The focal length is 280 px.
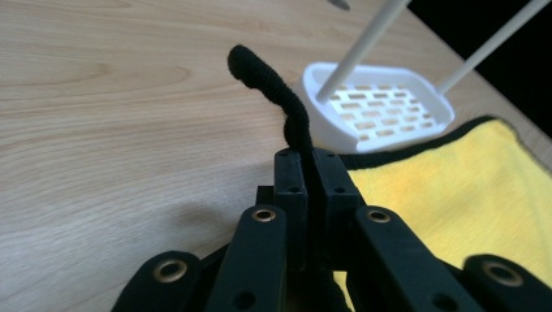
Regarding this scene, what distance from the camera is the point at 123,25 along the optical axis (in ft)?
0.550

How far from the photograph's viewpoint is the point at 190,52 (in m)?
0.180

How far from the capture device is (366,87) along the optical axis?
23.0 cm

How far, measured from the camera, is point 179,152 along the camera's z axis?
0.132 meters

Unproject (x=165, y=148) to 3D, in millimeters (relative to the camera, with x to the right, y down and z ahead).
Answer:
(-51, -3, 131)

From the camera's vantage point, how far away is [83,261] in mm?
92

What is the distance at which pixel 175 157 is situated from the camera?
13.0 cm

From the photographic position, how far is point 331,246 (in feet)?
0.257

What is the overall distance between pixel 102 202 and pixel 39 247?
0.022m

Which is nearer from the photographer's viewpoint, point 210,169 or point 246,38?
point 210,169

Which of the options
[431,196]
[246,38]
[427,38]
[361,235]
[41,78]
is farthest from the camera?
[427,38]

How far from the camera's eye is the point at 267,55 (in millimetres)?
219

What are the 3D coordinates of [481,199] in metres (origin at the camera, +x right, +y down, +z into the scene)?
(0.160, 0.034, 0.220)

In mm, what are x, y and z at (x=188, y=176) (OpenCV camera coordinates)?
(-40, 9, 127)

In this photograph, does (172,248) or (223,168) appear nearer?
(172,248)

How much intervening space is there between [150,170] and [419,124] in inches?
8.18

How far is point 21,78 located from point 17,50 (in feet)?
0.062

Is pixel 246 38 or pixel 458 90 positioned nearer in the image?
pixel 246 38

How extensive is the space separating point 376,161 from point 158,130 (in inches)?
5.24

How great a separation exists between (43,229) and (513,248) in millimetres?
270

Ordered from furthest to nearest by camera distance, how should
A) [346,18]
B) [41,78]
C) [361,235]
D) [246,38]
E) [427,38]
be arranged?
[427,38]
[346,18]
[246,38]
[41,78]
[361,235]

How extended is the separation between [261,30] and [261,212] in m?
0.205

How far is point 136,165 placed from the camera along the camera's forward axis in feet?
0.392
